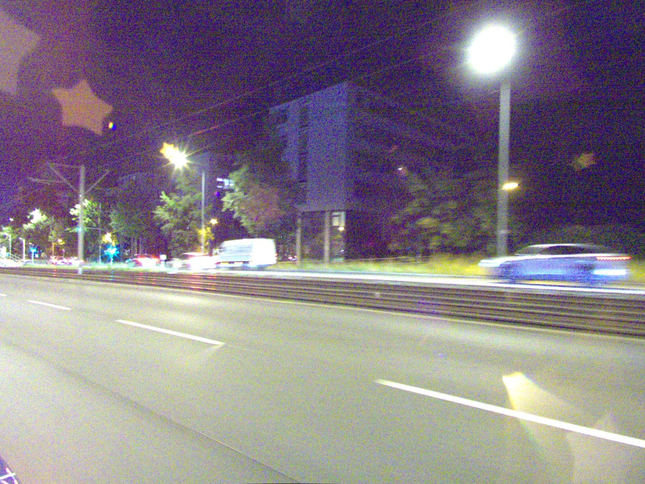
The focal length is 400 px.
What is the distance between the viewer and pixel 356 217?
4765 centimetres

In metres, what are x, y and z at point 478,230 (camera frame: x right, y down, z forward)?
(12.79, -0.93, 34.18)

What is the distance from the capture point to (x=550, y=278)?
53.5 feet

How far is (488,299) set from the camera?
10048 millimetres

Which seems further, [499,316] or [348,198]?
[348,198]

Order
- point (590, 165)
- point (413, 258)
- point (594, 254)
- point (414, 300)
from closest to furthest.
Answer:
point (414, 300) → point (594, 254) → point (413, 258) → point (590, 165)

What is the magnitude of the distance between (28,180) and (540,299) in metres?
27.3

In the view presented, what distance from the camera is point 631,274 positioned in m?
14.8

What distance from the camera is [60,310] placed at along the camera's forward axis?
932cm

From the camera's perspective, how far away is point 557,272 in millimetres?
16148

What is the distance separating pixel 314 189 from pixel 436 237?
20056 mm

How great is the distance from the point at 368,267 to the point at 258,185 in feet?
40.2

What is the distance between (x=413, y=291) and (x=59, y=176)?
2402 cm

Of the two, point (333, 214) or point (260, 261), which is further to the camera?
point (333, 214)

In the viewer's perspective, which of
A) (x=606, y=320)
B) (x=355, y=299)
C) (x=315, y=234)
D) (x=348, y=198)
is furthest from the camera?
(x=315, y=234)

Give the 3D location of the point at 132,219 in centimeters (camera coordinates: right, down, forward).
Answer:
(-2745, -317, 5617)

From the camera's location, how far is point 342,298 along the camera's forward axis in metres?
11.4

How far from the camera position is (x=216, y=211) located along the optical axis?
6734cm

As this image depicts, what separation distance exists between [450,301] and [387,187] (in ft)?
138

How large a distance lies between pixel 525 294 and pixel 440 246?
72.8 feet

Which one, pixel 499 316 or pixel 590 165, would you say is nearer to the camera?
pixel 499 316

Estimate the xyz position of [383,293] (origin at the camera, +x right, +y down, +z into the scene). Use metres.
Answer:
(1.90, 1.56, 12.90)

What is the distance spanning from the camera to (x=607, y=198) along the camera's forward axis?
40.1m
